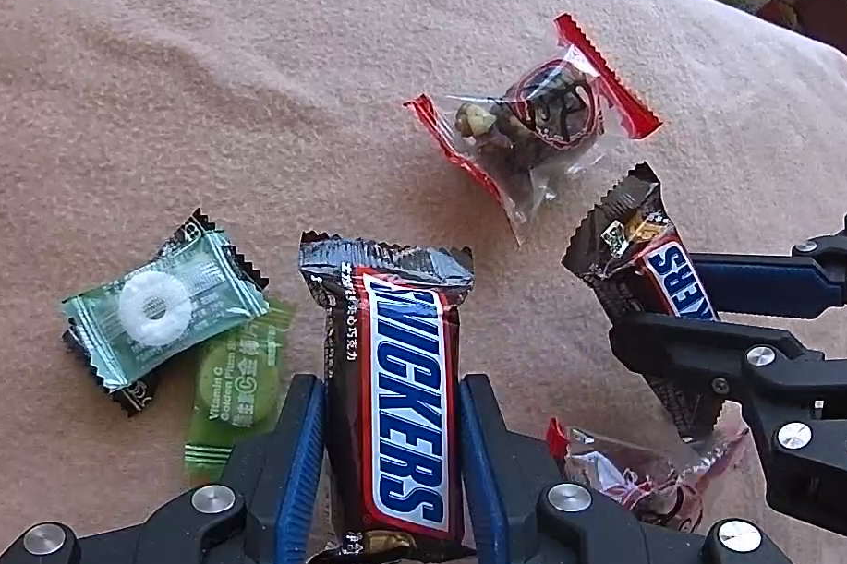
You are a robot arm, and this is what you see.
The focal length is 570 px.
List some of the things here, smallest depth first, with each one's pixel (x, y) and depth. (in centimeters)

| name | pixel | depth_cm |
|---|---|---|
| red clear candy wrapper | [657, 490] | 12.6 |
| green candy packet | [197, 288] | 13.0 |
| green candy packet | [238, 390] | 13.1 |
| red clear candy wrapper | [522, 143] | 16.7 |

